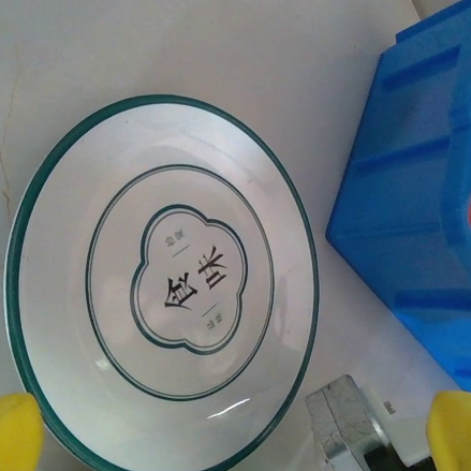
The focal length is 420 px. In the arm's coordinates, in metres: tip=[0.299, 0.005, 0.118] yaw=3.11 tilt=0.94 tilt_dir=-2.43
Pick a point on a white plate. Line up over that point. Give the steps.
White plate: pixel (160, 270)
Spot straight below the gripper: (62, 374)
Error right in the picture ≈ 0.047 m
Error up in the picture ≈ 0.042 m
Picture right, in the arm's axes = (cos(yaw), sin(yaw)) = (cos(3.11), sin(3.11)) = (-1.000, 0.032)
Picture up, in the arm's axes = (-sin(yaw), cos(yaw)) = (-0.032, -1.000)
Move = error right × picture right + error up × picture up = 0.047 × (-1.000, 0.032) + 0.042 × (-0.032, -1.000) = (-0.048, -0.040) m
Goal = tip + move = (0.299, 0.005) + (-0.048, -0.040) = (0.251, -0.035) m
Length of the move = √((-0.048)² + (-0.040)²) = 0.062 m
Already lined up (within 0.02 m)? 0.062 ≥ 0.02, so no
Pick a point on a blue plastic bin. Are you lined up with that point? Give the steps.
Blue plastic bin: pixel (454, 90)
Spot straight below the gripper: (62, 374)
Error right in the picture ≈ 0.213 m
Error up in the picture ≈ 0.162 m
Picture right, in the arm's axes = (cos(yaw), sin(yaw)) = (cos(3.11), sin(3.11)) = (-1.000, 0.032)
Picture up, in the arm's axes = (-sin(yaw), cos(yaw)) = (-0.032, -1.000)
Move = error right × picture right + error up × picture up = 0.213 × (-1.000, 0.032) + 0.162 × (-0.032, -1.000) = (-0.218, -0.155) m
Goal = tip + move = (0.299, 0.005) + (-0.218, -0.155) = (0.081, -0.150) m
Length of the move = √((-0.218)² + (-0.155)²) = 0.267 m
Lined up (within 0.02 m)? 0.267 ≥ 0.02, so no
